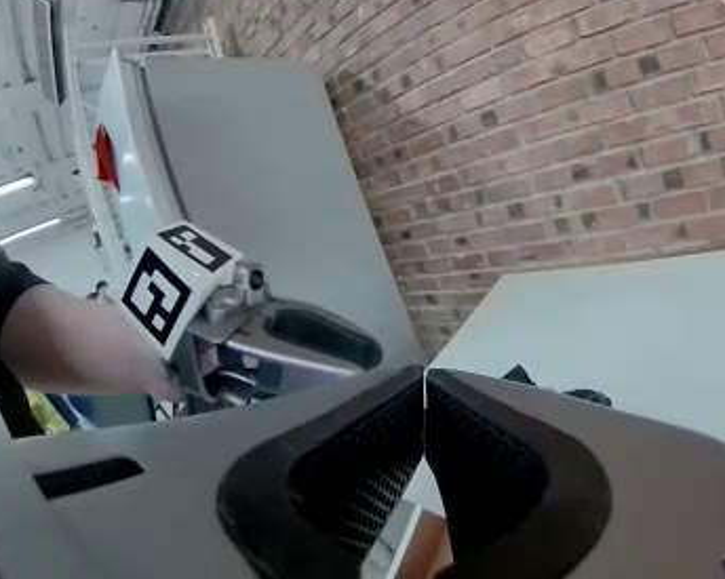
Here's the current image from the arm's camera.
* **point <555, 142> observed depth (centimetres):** 55.0
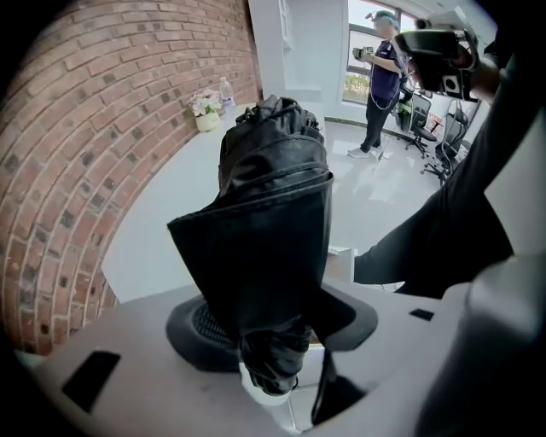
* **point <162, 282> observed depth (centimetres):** 18.7
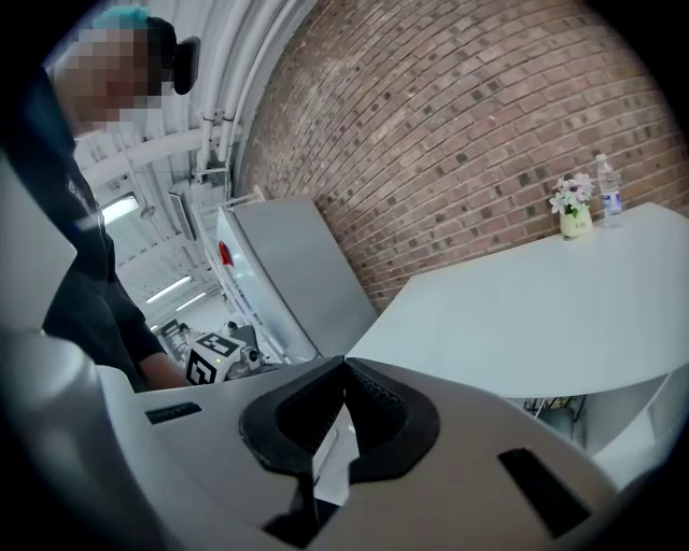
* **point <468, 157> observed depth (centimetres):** 45.2
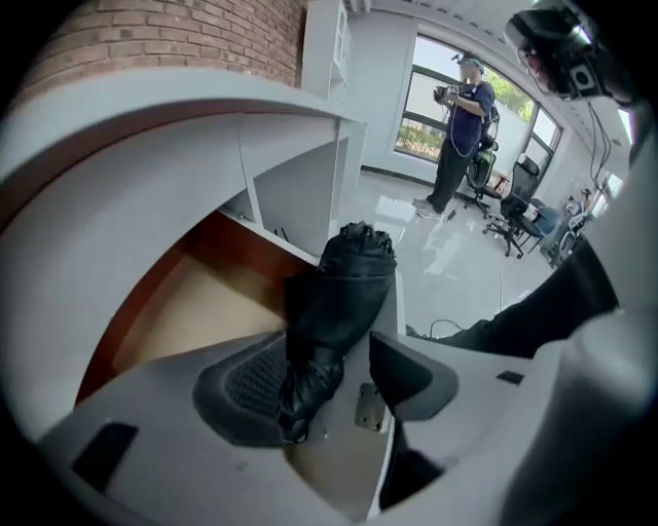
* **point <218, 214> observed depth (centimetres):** 16.5
